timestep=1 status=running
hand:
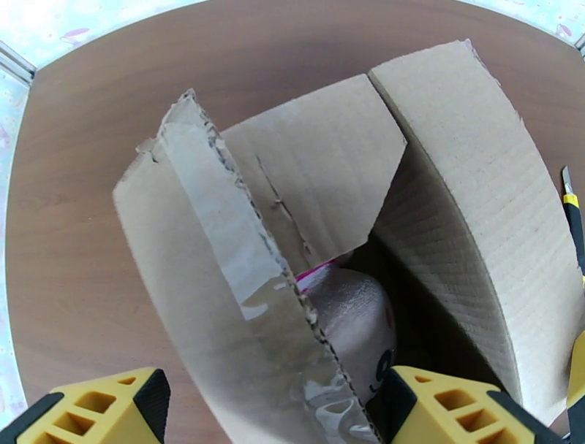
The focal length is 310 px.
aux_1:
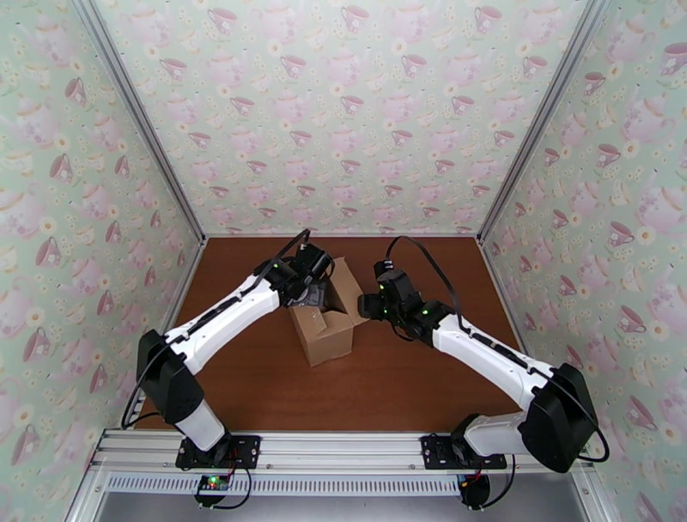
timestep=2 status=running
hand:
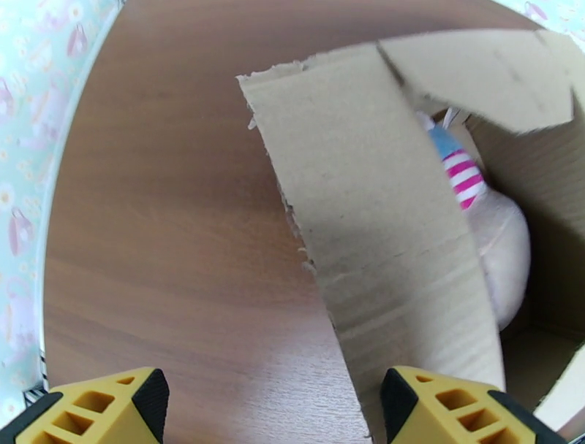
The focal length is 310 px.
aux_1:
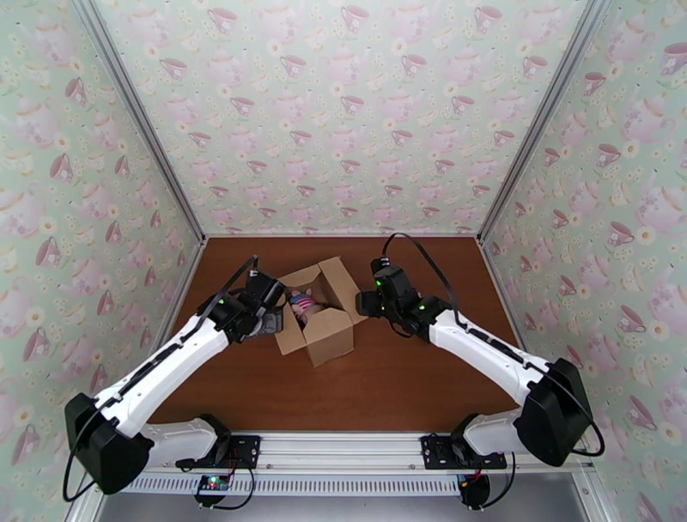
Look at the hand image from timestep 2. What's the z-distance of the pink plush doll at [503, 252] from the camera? 15.4 centimetres
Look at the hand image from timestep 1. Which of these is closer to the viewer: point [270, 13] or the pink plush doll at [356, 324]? the pink plush doll at [356, 324]
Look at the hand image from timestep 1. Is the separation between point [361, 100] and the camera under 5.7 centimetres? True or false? false
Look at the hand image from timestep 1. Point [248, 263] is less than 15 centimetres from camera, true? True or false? true
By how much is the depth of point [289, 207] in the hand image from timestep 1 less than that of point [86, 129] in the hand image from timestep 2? 20.1 centimetres
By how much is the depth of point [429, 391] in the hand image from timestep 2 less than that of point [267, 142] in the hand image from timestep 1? 5.3 centimetres
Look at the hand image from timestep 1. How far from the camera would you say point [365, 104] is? 11.8 centimetres
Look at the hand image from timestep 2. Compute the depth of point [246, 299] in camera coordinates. 27.0 centimetres
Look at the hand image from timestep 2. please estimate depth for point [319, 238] 11.0 centimetres
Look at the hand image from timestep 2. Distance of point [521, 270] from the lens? 15.0 centimetres
